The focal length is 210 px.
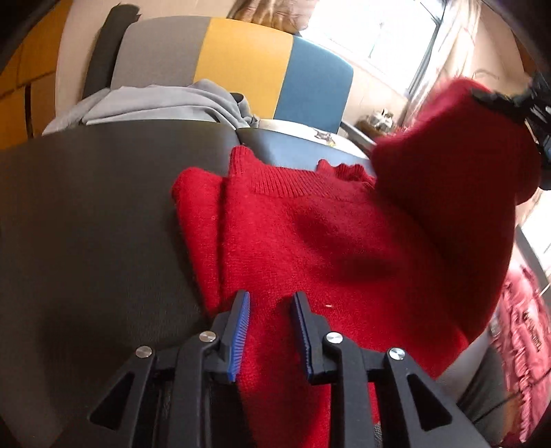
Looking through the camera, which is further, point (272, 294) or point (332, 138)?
point (332, 138)

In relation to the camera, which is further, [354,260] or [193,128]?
[193,128]

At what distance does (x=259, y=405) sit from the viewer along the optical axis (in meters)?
0.08

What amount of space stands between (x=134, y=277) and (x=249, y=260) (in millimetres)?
92

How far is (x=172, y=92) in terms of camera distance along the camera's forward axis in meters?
0.53

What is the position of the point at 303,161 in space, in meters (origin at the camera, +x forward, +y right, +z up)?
(0.362, 0.059, 0.140)

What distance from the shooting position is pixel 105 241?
0.14m

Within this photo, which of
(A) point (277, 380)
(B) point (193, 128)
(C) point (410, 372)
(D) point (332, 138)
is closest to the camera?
(C) point (410, 372)

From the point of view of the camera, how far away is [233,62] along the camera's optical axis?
0.64m

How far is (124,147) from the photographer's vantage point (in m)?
0.24

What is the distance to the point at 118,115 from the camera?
42.4 cm

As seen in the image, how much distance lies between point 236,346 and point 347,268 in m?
0.10

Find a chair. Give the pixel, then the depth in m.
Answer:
(241, 65), 0.658 m

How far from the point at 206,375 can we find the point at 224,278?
0.229ft

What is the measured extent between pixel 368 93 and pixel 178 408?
67.18 inches

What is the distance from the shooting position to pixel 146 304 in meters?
0.12

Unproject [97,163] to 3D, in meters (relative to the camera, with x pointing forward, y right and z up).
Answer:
(0.202, -0.238, 0.104)

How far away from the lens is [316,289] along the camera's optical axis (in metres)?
0.13
